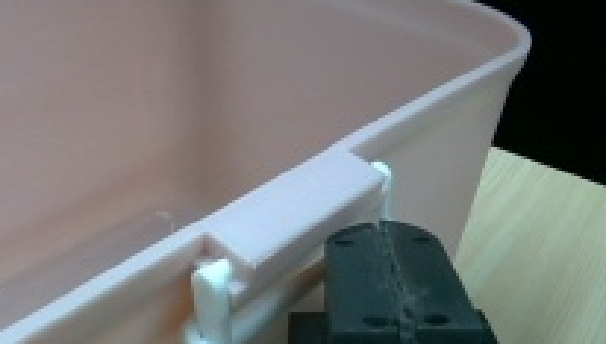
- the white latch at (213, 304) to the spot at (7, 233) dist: 194 millimetres
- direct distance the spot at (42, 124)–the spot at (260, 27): 90 millimetres
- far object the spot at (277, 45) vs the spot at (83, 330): the spot at (277, 45)
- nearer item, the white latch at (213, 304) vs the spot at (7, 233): the white latch at (213, 304)
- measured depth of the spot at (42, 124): 246 millimetres
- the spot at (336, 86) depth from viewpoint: 232 millimetres
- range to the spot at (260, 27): 246 millimetres
